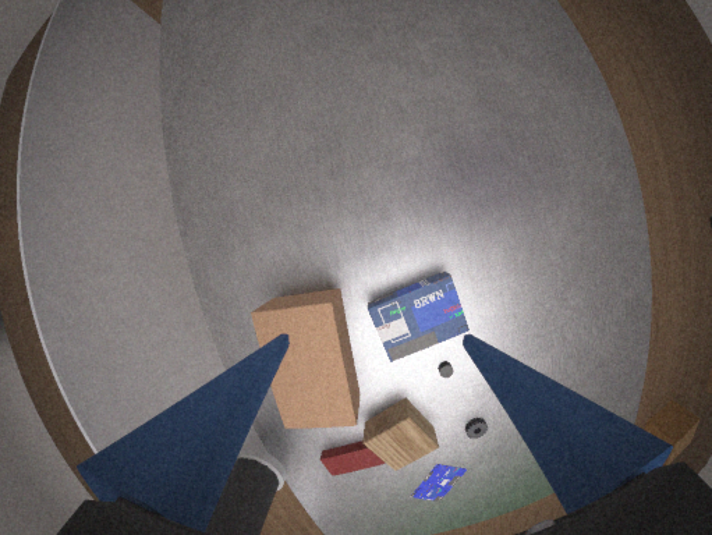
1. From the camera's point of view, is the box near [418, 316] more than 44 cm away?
no
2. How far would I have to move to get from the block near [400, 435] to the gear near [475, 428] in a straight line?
10.9 cm
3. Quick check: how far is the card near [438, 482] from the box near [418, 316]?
28.6 cm
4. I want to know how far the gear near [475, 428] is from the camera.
29.9 cm
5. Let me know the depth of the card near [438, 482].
32.6 cm
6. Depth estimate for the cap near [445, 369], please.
29.1 cm
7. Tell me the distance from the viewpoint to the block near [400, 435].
27.2 cm
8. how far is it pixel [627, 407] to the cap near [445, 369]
40.9 cm
